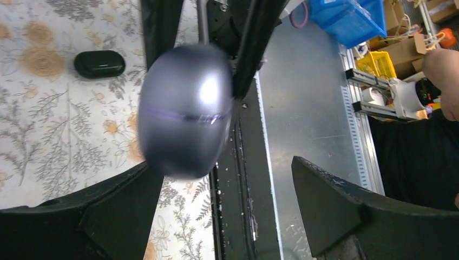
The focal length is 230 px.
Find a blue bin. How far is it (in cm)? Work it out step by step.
Pixel: (349, 19)
Opposite edges: (317, 24), (385, 24)
Size in pixels = 385 - 317 = 68 px
True size ≈ 21.6 cm
Distance from the camera = focal length × true size / size in pixels = 230 × 21.6 / 68 = 73.1 cm
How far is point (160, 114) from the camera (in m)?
0.062
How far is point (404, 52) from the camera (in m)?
2.594
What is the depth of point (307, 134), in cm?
56.7
